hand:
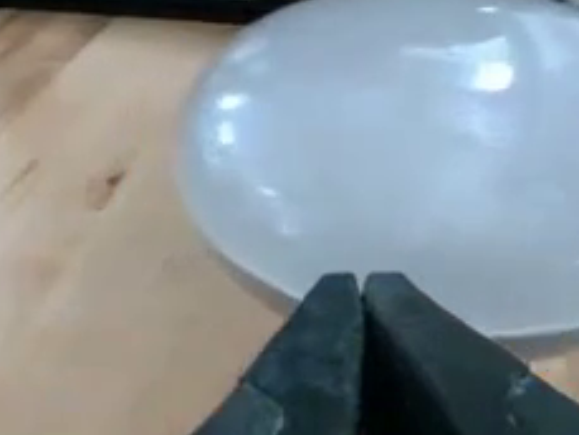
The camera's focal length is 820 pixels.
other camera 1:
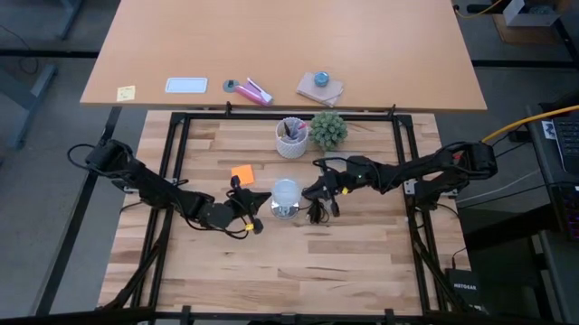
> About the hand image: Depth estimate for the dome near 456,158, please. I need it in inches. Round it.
6 inches
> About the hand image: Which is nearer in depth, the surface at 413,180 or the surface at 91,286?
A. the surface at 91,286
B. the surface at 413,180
B. the surface at 413,180
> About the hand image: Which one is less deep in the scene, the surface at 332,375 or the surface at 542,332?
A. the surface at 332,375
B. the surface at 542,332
A. the surface at 332,375
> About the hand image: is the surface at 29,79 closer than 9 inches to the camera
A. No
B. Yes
A. No
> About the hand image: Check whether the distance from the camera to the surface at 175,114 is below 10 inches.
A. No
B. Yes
A. No
